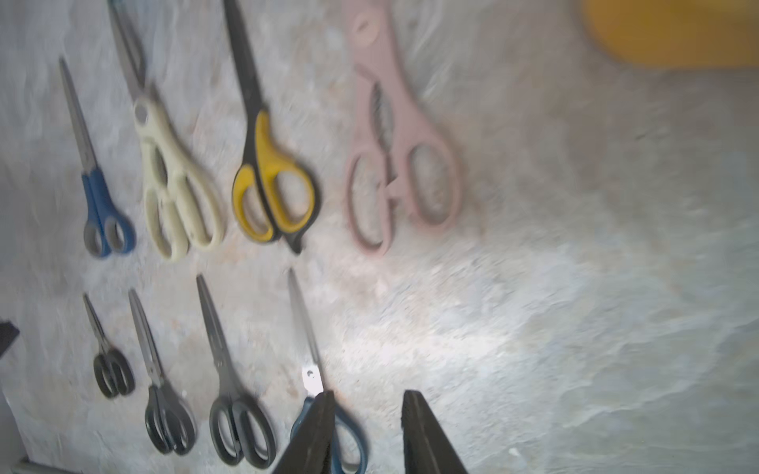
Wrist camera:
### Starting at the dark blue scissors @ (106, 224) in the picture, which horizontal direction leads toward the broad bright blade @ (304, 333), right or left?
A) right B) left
A) right

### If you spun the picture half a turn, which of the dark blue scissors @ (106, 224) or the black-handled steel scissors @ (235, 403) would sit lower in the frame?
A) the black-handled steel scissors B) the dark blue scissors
B) the dark blue scissors

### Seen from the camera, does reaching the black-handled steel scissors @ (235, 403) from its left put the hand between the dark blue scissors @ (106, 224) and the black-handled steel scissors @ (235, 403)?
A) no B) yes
B) yes

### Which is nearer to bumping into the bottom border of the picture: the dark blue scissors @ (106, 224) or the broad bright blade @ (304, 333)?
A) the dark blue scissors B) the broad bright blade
B) the broad bright blade

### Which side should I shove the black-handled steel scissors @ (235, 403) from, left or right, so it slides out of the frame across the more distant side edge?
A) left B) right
A) left

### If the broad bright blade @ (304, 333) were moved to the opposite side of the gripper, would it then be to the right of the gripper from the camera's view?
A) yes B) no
A) yes

